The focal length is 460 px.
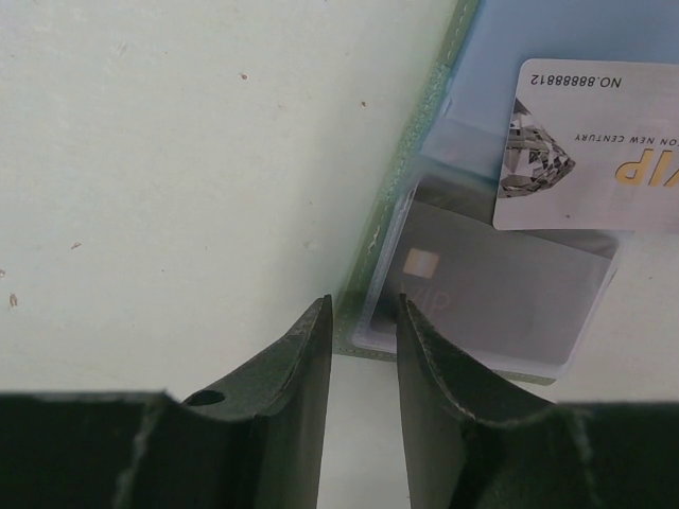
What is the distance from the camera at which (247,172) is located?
0.432ft

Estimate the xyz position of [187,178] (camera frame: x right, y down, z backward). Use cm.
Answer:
(-4.2, -2.1, -12.9)

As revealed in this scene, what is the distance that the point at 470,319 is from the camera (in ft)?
0.518

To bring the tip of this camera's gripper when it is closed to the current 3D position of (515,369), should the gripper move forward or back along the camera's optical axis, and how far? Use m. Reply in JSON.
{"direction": "forward", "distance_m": 0.021}

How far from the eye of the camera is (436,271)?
0.148 meters

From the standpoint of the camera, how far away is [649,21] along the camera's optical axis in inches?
4.98

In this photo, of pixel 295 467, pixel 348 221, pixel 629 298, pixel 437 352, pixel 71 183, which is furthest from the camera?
pixel 629 298

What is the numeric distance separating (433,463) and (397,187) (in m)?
0.088

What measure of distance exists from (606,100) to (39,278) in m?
0.169

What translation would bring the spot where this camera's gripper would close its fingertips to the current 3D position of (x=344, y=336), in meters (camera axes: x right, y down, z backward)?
(-0.006, 0.012, -0.014)

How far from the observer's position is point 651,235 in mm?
175

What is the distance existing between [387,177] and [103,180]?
7.9cm

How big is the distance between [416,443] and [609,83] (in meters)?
0.112

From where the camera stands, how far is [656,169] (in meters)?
0.132

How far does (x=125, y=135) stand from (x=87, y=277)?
4.4cm

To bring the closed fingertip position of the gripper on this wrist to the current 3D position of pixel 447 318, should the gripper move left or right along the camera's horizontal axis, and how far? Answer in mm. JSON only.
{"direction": "right", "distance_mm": 29}

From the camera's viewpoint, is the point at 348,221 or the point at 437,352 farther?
the point at 348,221

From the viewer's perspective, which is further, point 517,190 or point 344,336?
point 344,336

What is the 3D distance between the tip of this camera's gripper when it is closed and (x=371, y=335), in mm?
13

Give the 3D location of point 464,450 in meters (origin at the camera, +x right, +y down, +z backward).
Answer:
(0.013, 0.020, -0.046)

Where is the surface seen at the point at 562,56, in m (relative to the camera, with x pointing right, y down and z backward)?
(0.064, -0.057, -0.127)

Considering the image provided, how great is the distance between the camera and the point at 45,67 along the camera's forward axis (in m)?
0.111

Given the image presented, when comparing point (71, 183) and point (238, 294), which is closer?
point (71, 183)

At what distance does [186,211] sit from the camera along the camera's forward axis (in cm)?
13.3

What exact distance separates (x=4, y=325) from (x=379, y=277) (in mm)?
111

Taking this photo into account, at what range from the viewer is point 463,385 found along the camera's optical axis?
7.8cm

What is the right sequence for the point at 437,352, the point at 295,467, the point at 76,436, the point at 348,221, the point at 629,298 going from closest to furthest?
the point at 76,436
the point at 295,467
the point at 437,352
the point at 348,221
the point at 629,298
